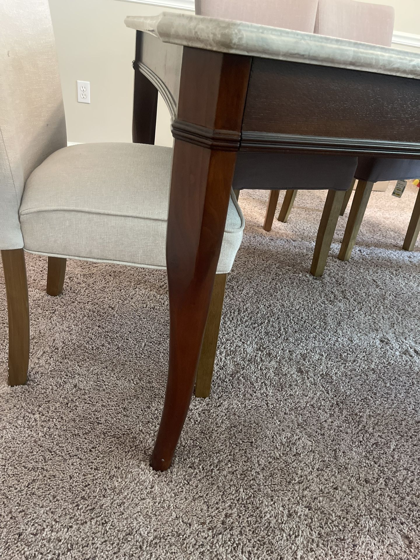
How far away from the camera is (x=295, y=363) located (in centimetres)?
115

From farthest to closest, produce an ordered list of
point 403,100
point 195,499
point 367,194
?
point 367,194, point 195,499, point 403,100

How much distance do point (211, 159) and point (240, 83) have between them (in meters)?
0.10

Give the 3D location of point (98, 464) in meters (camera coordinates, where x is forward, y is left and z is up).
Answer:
(0.80, 0.22, -0.36)

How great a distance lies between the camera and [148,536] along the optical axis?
0.69 metres

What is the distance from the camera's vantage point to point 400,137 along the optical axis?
0.61m

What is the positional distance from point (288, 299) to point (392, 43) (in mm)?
2324

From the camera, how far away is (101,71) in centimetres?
244

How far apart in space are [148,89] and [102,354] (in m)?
0.89

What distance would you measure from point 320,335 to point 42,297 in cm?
88

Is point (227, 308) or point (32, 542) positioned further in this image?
point (227, 308)

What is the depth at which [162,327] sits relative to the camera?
121 centimetres

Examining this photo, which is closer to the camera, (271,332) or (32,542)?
(32,542)

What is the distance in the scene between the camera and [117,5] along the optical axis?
7.59ft

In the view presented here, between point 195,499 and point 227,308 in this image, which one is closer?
point 195,499

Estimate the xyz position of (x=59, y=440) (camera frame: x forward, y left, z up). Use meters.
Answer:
(0.84, 0.31, -0.33)

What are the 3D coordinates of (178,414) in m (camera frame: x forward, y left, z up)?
(0.74, 0.06, -0.24)

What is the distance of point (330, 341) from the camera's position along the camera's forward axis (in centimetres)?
126

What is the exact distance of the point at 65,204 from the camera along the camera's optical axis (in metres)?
0.76

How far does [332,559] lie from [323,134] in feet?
2.24

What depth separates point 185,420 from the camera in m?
0.85

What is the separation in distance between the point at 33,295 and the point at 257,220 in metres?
1.17

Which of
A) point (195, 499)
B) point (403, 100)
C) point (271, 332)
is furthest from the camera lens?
point (271, 332)
